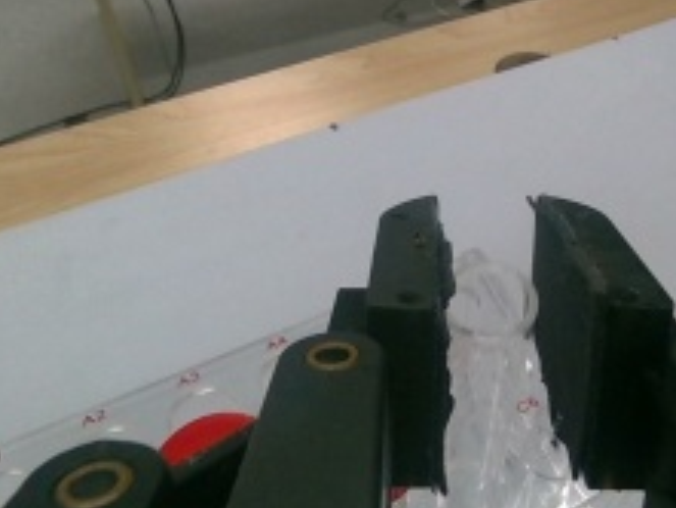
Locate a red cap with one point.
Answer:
(206, 436)

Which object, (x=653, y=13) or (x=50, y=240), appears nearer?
(x=50, y=240)

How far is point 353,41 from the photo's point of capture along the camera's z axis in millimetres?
1756

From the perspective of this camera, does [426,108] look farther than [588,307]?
Yes

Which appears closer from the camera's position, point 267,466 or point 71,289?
point 267,466

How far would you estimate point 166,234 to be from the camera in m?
0.319

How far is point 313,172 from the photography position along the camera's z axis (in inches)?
13.38

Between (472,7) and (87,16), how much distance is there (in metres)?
1.095

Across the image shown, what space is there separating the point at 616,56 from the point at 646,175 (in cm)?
11.5

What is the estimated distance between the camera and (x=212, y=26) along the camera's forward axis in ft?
6.134

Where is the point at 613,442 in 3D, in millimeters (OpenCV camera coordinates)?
(34, 23, 78)

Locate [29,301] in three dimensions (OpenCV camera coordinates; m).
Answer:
(-0.129, 0.020, 0.298)

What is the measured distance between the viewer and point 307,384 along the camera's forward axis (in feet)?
0.226

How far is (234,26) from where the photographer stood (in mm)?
1862

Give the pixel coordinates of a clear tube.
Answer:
[490,313]

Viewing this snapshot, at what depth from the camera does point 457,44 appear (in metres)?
0.456

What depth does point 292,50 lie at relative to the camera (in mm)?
1745

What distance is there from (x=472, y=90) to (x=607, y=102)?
0.255 ft

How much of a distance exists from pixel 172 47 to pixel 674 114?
63.37 inches
